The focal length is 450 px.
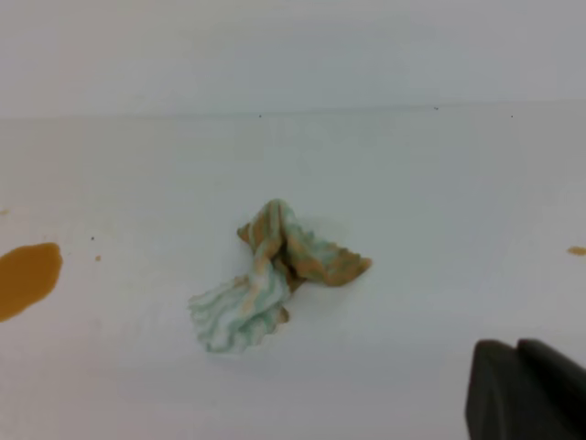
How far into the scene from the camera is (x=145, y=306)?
0.313 meters

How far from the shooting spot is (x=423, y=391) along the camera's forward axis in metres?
0.248

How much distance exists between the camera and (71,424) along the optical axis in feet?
0.799

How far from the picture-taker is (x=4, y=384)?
0.266 meters

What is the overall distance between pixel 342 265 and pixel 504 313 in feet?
0.349

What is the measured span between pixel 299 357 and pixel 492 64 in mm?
333

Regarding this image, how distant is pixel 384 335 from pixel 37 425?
0.659 feet

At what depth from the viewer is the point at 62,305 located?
1.040 feet

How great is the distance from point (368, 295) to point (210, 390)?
11.9 cm

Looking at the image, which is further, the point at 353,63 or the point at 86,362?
the point at 353,63

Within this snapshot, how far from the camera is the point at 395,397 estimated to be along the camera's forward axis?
9.70 inches

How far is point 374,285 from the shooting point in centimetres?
31.4

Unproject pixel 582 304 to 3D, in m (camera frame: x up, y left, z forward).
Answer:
(-0.061, -0.183, 0.288)

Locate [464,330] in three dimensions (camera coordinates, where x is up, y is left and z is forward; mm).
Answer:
(-75, -106, 280)

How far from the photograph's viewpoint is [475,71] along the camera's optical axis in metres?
0.436

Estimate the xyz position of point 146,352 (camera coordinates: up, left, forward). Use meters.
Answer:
(-0.089, 0.091, 0.282)

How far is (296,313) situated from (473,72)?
0.973 ft

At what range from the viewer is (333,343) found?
27.8 cm

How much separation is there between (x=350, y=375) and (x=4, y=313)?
0.782 ft

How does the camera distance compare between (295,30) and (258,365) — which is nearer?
(258,365)

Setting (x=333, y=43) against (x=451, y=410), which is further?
(x=333, y=43)
